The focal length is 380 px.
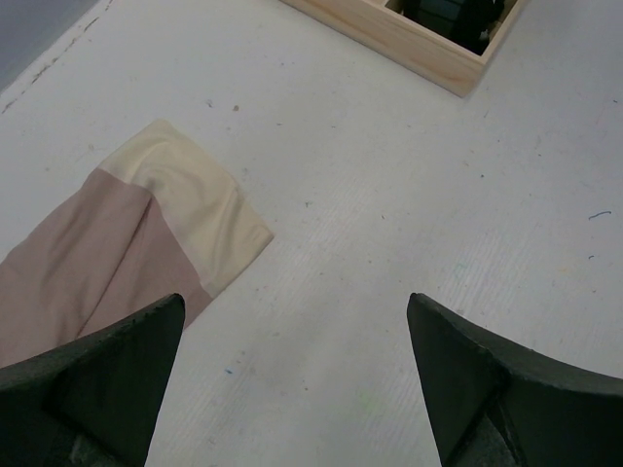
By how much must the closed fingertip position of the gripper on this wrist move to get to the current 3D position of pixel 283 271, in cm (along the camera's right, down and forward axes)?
(-2.2, 0.6, 18.3)

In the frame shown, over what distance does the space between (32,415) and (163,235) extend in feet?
0.919

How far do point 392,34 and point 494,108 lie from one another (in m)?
0.129

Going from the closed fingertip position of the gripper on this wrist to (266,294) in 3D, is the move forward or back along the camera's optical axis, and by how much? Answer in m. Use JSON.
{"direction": "forward", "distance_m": 0.177}

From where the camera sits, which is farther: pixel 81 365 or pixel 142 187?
pixel 142 187

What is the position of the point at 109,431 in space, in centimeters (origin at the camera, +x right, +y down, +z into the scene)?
(-5.1, 4.8, 9.2)

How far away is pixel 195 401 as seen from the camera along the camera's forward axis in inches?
11.75

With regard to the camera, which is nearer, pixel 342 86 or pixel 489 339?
pixel 489 339

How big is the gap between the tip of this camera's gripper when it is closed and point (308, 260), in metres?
0.187

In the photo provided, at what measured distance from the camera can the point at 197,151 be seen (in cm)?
36.2

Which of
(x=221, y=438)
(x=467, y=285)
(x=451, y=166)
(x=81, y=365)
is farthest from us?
(x=451, y=166)

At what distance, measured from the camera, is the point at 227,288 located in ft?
1.068

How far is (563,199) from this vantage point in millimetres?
361

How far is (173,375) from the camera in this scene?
304 millimetres

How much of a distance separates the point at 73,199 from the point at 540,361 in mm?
370

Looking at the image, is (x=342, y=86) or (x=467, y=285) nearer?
(x=467, y=285)

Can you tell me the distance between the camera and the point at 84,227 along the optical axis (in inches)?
12.87

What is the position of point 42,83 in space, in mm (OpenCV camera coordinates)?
(-281, -157, 382)

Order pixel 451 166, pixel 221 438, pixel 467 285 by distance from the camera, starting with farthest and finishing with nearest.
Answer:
pixel 451 166, pixel 467 285, pixel 221 438

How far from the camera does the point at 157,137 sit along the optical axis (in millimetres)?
362

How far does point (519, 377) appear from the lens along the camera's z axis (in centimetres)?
7.2

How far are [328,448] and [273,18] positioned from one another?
1.403ft

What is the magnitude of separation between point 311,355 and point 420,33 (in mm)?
314

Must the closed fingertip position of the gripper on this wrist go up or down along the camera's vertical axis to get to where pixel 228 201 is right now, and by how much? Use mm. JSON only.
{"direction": "up", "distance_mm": 56}

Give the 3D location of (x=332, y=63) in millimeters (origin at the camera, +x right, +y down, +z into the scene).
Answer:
(15, -183, 401)

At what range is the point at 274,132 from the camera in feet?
1.224

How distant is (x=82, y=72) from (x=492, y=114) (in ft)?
1.394
